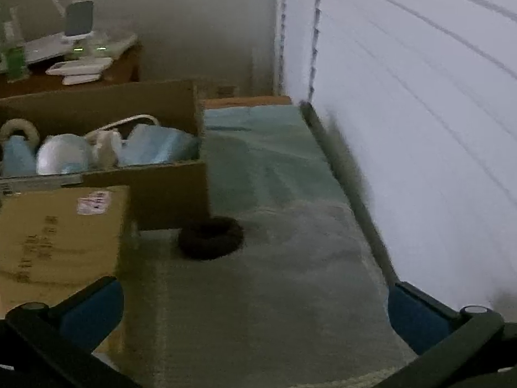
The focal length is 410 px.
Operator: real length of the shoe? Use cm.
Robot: shoe not found
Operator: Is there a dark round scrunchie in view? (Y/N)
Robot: Y
